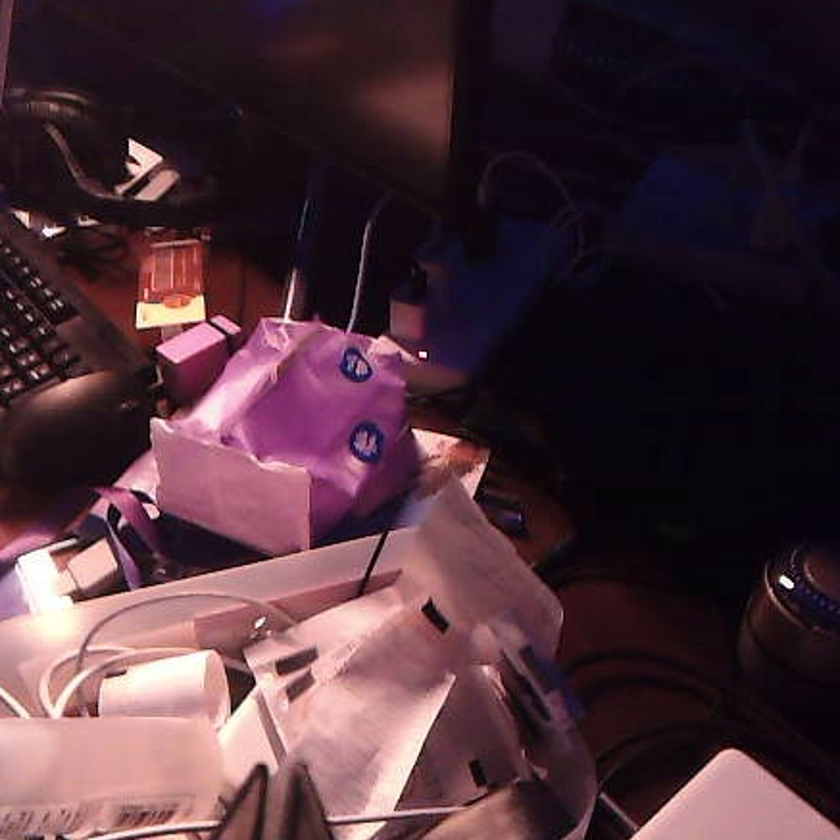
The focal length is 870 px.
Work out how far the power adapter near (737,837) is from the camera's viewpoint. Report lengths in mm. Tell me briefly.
Measured from the camera, the power adapter near (737,837) is 343 mm away.
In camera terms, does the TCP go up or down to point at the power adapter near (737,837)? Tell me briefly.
In the gripper's camera frame, the direction toward the power adapter near (737,837) is down.
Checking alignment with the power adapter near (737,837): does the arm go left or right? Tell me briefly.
Relative to the end effector, the power adapter near (737,837) falls on the right.
